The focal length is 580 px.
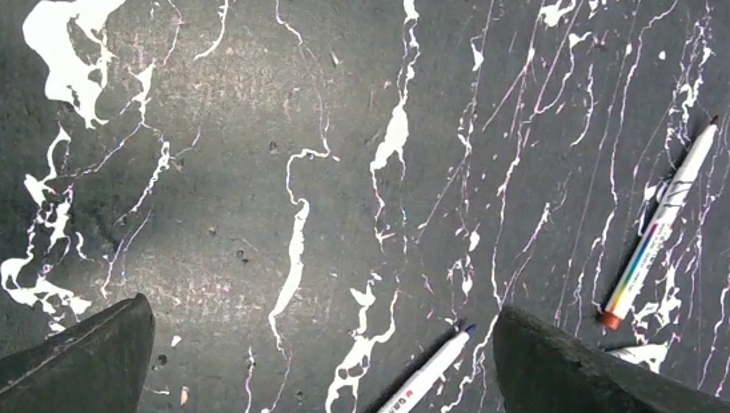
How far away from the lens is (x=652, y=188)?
333 mm

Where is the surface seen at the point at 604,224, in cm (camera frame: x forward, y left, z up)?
(32.0, -12.9, -1.0)

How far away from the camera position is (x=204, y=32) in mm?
198

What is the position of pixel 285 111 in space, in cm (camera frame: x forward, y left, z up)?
(21.8, 3.0, 3.6)

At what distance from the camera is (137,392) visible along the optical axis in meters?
0.132

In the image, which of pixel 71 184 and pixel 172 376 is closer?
pixel 71 184

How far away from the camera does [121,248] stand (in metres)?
0.197

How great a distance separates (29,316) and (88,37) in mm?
95

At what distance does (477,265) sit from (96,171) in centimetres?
17.6

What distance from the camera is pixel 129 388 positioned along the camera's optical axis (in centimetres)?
12.7

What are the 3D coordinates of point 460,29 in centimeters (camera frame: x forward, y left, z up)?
(25.0, -4.0, 7.4)

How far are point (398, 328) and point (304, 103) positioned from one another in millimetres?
112

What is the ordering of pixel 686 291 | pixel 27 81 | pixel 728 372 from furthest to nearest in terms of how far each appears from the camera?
pixel 728 372
pixel 686 291
pixel 27 81

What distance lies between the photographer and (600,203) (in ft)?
1.034

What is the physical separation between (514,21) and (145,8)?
0.517 ft

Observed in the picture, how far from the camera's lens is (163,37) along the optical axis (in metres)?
0.192

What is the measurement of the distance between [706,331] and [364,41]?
31.7cm

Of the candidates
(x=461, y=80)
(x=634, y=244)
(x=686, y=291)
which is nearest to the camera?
(x=461, y=80)

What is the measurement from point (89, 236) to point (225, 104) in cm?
6.6

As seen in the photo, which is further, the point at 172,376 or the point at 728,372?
the point at 728,372

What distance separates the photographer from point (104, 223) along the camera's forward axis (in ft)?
0.632

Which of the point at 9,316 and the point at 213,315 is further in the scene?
the point at 213,315

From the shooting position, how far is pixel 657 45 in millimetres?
311
